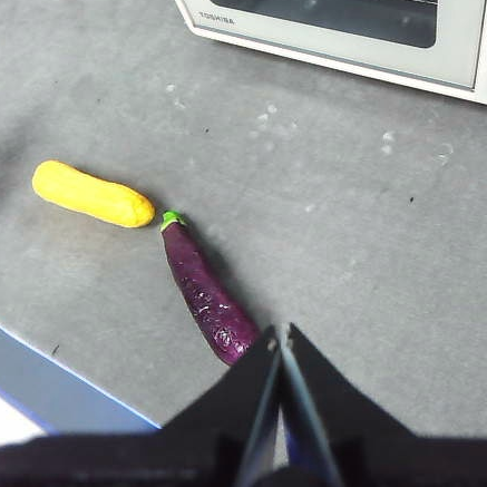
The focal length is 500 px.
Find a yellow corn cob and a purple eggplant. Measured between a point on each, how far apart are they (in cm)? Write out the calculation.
Yellow corn cob: at (93, 193), depth ≈ 45.8 cm
Purple eggplant: at (204, 292), depth ≈ 38.7 cm
Offset across the image ≈ 13.9 cm
Depth offset = 45.8 − 38.7 = 7.1 cm
Distance = √(offset across the image² + depth offset²) = √(13.9² + 7.1²) = 15.6 cm
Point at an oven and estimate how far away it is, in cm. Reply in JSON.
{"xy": [468, 47], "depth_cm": 37.5}
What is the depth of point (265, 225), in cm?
44.2
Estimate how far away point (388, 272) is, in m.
0.399
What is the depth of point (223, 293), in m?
0.386
